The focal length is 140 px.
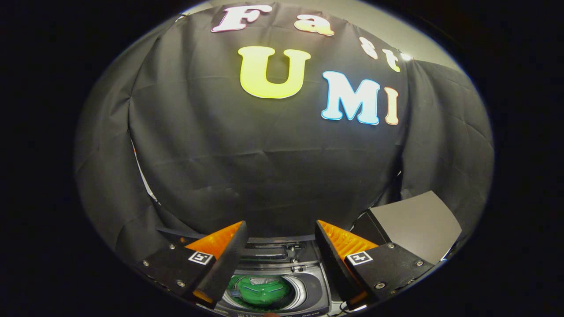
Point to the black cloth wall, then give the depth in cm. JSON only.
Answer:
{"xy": [264, 167], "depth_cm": 66.8}

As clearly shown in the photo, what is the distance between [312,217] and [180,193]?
0.799m

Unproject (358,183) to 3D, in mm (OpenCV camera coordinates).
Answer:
(480, 145, 851)

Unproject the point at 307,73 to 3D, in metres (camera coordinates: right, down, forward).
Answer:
(0.103, -0.471, 0.520)

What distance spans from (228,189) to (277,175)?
254 mm

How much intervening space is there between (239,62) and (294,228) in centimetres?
111.6

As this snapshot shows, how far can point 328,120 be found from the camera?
64.2cm

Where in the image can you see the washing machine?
[315,288]

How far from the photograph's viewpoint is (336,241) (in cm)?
9.8

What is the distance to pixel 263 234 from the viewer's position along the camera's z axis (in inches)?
33.42

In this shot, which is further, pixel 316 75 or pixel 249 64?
pixel 316 75

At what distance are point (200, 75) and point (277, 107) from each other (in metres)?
0.369

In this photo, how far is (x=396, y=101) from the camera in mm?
640

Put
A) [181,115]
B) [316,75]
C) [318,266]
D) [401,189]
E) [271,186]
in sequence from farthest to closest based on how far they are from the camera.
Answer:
[401,189], [271,186], [316,75], [181,115], [318,266]

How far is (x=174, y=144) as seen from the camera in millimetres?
450

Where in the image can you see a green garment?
(262,290)

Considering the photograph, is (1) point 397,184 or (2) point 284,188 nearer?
(2) point 284,188

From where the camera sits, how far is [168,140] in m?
0.427

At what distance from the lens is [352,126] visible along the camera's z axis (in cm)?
67.0

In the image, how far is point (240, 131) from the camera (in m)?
0.565
